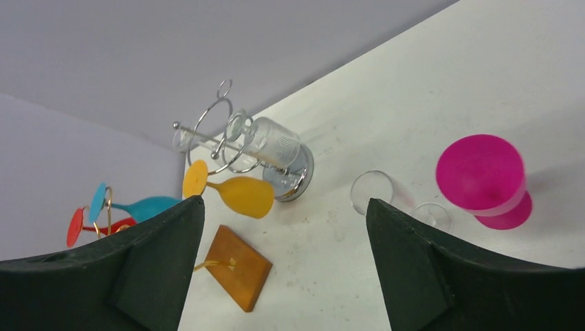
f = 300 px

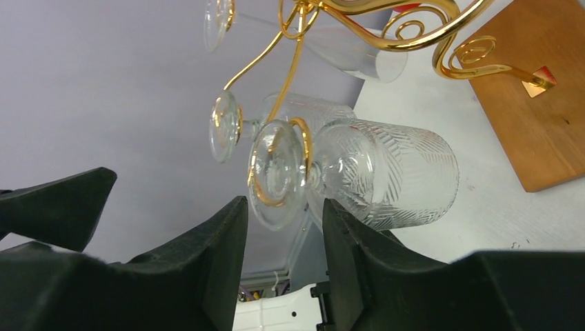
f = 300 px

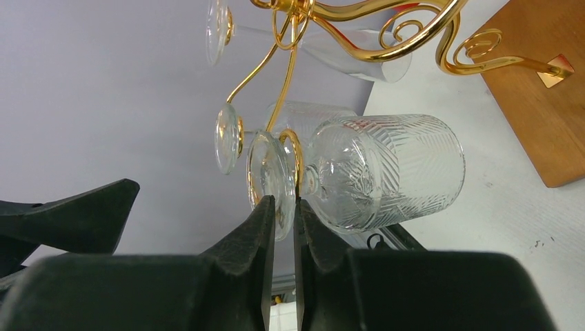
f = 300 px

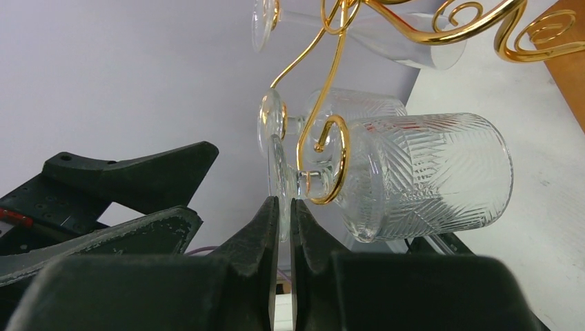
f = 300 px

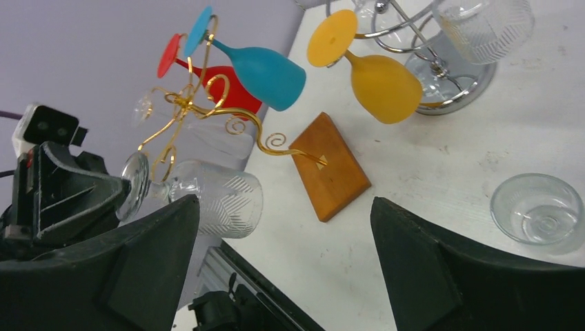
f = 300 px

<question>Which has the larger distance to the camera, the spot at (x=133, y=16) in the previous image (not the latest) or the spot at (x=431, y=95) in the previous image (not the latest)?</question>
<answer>That would be the spot at (x=431, y=95) in the previous image (not the latest).</answer>
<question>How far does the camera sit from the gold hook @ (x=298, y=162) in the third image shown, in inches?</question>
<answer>Its depth is about 5.3 inches.</answer>
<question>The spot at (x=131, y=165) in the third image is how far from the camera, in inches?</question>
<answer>I'd say 19.9 inches.</answer>
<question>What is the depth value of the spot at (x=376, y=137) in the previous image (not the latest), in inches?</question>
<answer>Roughly 5.2 inches from the viewpoint.</answer>
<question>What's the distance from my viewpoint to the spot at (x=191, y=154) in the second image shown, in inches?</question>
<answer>Depth: 21.4 inches.</answer>
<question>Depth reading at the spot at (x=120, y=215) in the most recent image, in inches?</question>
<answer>9.9 inches, roughly.</answer>
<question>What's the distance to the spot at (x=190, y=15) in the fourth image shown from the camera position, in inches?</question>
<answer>About 17.5 inches from the camera.</answer>
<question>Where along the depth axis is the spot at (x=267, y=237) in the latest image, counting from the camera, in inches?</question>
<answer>The camera is 27.4 inches from the spot at (x=267, y=237) in the latest image.</answer>
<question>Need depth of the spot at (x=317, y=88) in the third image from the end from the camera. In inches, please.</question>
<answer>It's 22.5 inches away.</answer>
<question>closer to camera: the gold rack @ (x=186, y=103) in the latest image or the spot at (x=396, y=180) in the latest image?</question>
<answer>I'd say the gold rack @ (x=186, y=103) in the latest image.</answer>
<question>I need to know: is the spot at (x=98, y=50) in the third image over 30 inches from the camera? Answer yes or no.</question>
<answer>no</answer>
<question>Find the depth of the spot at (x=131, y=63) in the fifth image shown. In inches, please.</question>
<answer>25.8 inches.</answer>
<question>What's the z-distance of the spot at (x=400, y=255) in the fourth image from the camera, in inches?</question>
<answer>The camera is 1.3 inches from the spot at (x=400, y=255) in the fourth image.</answer>
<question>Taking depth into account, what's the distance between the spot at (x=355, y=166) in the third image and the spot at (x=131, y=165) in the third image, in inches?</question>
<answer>It's about 18.7 inches.</answer>
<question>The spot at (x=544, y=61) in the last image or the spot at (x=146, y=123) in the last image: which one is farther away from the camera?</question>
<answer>The spot at (x=146, y=123) in the last image, I'd say.</answer>
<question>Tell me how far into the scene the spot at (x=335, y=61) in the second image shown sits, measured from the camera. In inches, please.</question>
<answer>Around 12.6 inches.</answer>
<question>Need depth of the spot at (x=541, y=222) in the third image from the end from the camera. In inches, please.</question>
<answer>Estimated at 12.9 inches.</answer>
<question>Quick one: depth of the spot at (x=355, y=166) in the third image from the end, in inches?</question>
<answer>Around 5.5 inches.</answer>
